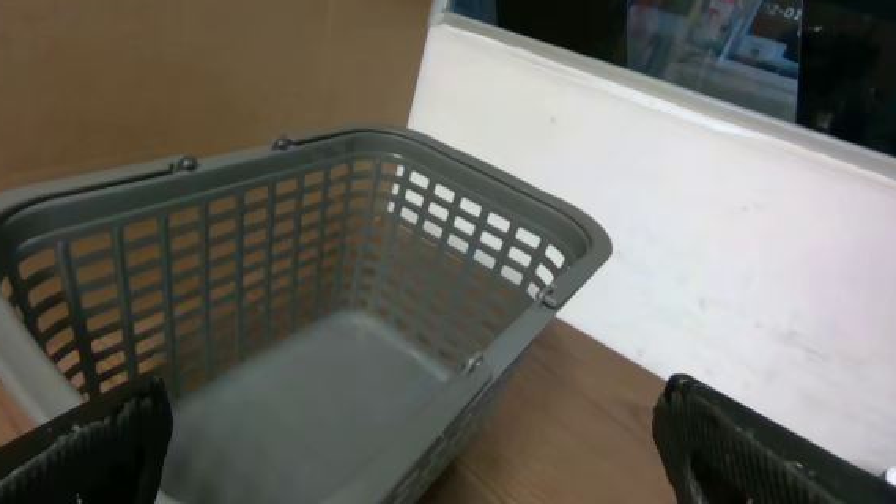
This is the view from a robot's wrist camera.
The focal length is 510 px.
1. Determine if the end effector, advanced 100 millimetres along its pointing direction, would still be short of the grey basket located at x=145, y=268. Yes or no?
Yes.
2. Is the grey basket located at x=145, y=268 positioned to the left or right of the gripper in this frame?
left
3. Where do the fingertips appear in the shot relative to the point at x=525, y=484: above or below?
Above.
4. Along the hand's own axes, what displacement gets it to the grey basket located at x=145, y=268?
Left 210 millimetres, down 138 millimetres, forward 274 millimetres.
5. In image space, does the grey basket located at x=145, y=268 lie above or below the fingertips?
Above.
